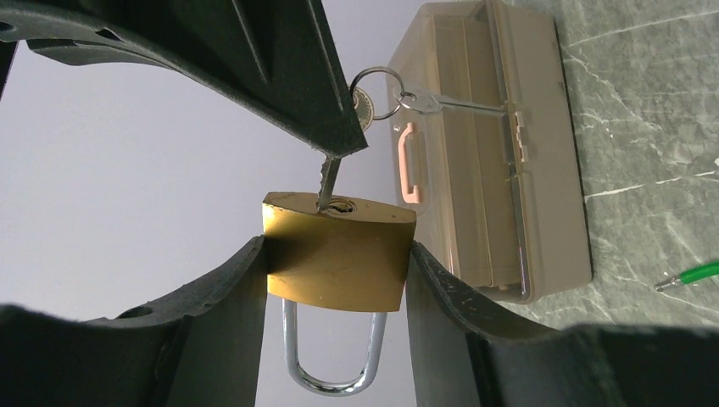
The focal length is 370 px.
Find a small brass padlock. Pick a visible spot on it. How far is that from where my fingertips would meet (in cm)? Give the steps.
Where the fingertips would meet: at (343, 248), depth: about 14.9 cm
Small brass padlock: at (337, 248), depth: about 13.2 cm
Forward = object depth - fingertip depth = 13.2 - 14.9 = -1.7 cm
Right of the fingertips: about -0.1 cm
Down from the fingertips: about -0.2 cm
Straight-line distance = sqrt(forward^2 + right^2 + down^2) = sqrt((-1.7)^2 + (-0.1)^2 + (-0.2)^2) = 1.7 cm
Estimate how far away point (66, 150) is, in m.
0.644
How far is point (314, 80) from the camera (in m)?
0.119
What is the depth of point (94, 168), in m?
0.650
